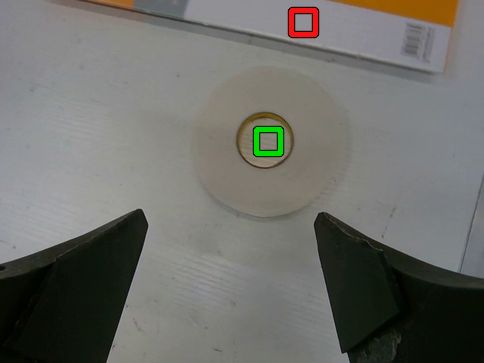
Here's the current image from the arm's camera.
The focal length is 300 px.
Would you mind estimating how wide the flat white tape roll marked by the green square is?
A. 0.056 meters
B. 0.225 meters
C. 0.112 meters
C.

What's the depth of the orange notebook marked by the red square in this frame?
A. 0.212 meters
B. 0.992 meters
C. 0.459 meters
A.

